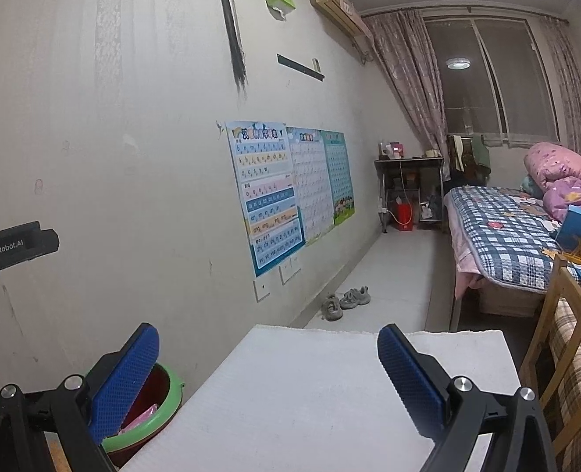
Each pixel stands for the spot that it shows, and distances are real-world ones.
line length the spot at pixel (192, 214) to the spot at pixel (430, 90) ... 8.9 feet
line length the spot at pixel (196, 224) to the spot at pixel (392, 131) ... 8.6 feet
line length the spot at pixel (439, 178) to the spot at pixel (400, 95) ... 3.2 feet
the spot at pixel (400, 95) camera distance ... 8.0 feet
the spot at pixel (430, 90) z-depth ... 7.3 feet
the spot at pixel (408, 304) z distance from camera ... 4.4 feet
the spot at pixel (196, 224) depth ... 2.6 feet
the spot at pixel (192, 214) observed depth ... 2.5 feet
